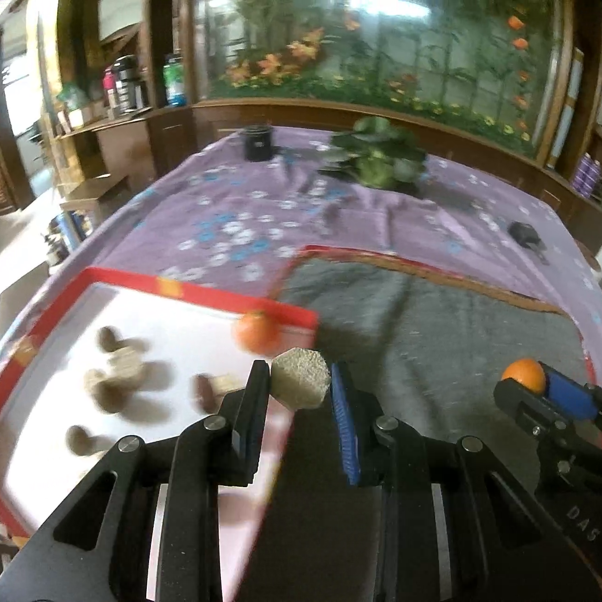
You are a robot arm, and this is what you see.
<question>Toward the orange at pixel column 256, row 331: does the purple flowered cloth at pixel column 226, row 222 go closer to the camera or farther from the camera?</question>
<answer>Closer</answer>
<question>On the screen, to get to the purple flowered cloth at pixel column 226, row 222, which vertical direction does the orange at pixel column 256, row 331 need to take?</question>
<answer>Up</answer>
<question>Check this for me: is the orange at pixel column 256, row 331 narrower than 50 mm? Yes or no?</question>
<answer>Yes</answer>
